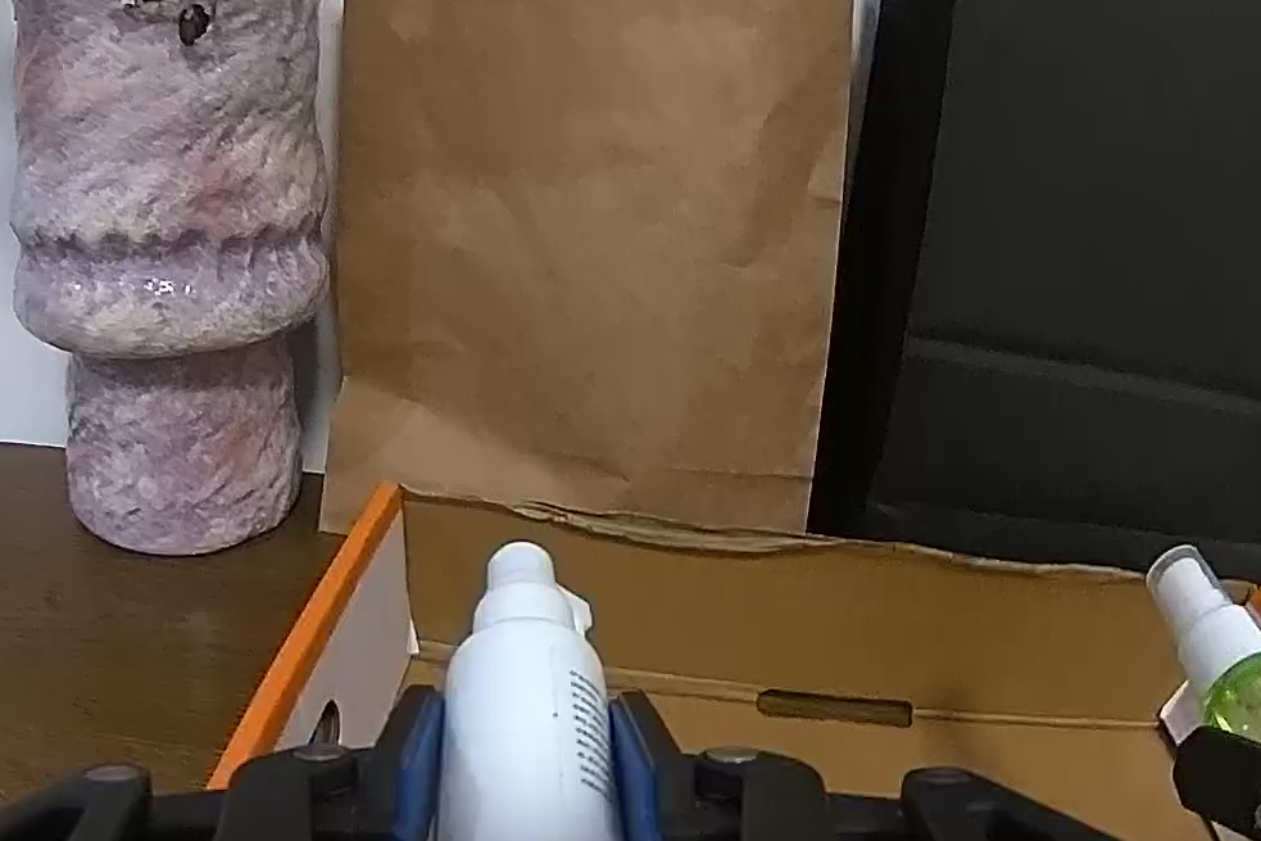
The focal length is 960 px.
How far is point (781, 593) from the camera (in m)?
0.313
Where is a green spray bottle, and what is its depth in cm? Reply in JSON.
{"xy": [1242, 673], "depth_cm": 16.8}
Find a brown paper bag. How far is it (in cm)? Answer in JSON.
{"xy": [588, 211], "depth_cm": 35.9}
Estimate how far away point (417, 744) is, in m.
0.123
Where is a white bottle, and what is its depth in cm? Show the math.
Position in the image: (530, 776)
Opposite edges: (443, 756), (612, 765)
Size in the image = √((612 − 443)² + (765 − 756)²) = 169 px
Real size ≈ 2.3 cm
Distance from the camera = focal length × real size ÷ size in the image = 960 × 2.3 ÷ 169 = 13.1 cm
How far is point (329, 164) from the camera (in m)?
0.395
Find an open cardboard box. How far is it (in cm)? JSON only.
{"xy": [793, 634], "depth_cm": 32.0}
